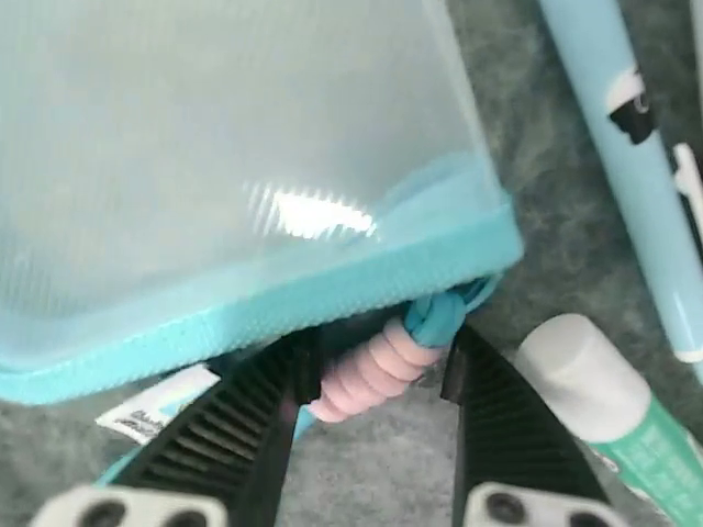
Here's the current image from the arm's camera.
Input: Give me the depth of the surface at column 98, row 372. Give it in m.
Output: Approximately 0.115 m.
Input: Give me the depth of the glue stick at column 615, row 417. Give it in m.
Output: Approximately 0.110 m.
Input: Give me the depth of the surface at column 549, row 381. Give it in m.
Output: Approximately 0.111 m.
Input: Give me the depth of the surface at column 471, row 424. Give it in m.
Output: Approximately 0.096 m.
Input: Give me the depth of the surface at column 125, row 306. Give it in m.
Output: Approximately 0.123 m.
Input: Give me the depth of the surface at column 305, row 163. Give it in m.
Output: Approximately 0.109 m.
